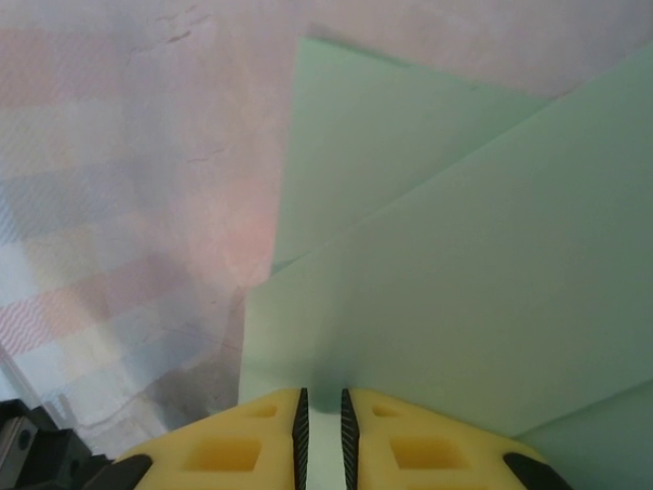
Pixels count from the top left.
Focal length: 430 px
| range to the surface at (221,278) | 11.4 cm. |
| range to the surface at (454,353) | 7.1 cm. |
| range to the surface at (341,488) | 10.6 cm. |
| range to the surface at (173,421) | 17.6 cm. |
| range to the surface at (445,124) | 6.0 cm. |
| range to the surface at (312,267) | 8.8 cm. |
